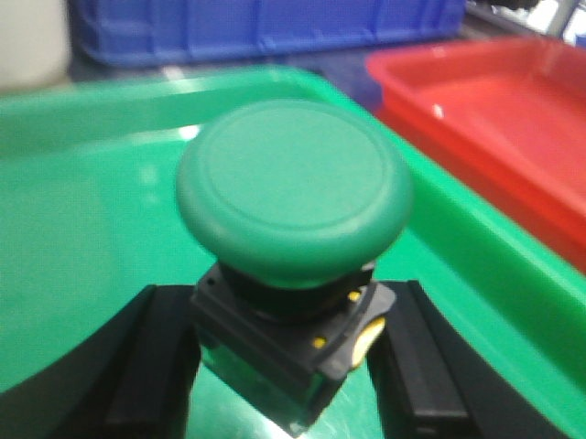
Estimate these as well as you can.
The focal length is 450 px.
* **measured distance the green button at <293, 192> to the green tray at <83, 230>:** 17.4 centimeters
* **the green tray at <83, 230> z distance from camera:** 21.8 centimeters
* **shallower of the point at <69, 389> and the point at <568, 173>:** the point at <69, 389>
* **the green button at <293, 192> depth estimate:** 7.4 centimeters
